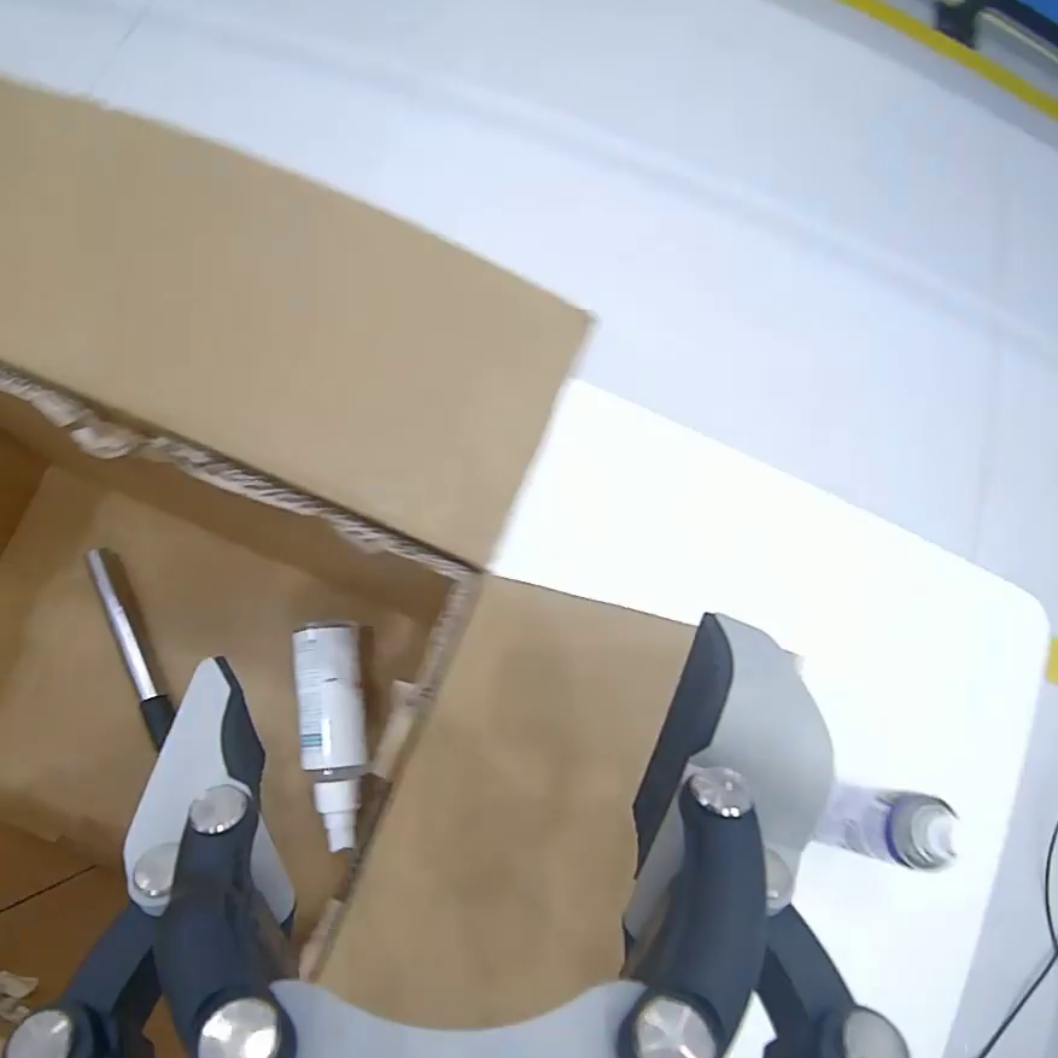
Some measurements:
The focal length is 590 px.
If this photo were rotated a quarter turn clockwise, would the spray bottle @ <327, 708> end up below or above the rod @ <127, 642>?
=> Below
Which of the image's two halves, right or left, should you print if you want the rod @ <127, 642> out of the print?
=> Right
